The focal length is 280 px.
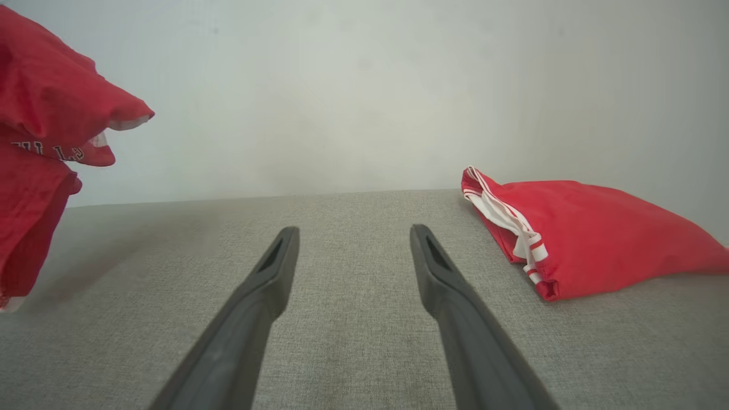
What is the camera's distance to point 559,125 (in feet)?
1.559

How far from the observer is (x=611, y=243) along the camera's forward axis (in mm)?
224

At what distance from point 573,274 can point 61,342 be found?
1.285 feet

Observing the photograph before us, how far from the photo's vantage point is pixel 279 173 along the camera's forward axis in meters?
0.562

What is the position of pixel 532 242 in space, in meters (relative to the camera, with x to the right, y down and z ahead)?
(0.126, 0.013, 0.208)

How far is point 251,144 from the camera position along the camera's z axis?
536 millimetres

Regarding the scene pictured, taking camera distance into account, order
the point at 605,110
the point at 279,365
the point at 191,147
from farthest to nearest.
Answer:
the point at 191,147
the point at 605,110
the point at 279,365

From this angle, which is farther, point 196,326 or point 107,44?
point 107,44

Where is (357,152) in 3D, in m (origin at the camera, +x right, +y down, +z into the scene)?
(-0.015, -0.139, 0.529)

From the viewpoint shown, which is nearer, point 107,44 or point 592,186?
point 592,186

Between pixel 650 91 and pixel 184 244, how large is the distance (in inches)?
28.45

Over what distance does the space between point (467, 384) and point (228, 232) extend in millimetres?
317

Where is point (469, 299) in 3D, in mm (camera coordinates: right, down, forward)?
(28, 20, 76)

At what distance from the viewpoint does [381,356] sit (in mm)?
180

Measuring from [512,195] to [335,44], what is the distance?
0.361 meters

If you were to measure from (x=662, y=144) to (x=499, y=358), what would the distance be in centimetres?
67.0

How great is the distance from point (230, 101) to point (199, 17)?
0.427ft

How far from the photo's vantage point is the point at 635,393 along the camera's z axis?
150 mm

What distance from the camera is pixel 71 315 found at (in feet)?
0.726

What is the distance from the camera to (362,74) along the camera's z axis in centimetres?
46.1

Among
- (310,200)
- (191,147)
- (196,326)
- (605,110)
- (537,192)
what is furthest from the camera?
(191,147)

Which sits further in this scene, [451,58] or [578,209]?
[451,58]

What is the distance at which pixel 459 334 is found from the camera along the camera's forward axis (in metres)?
0.069
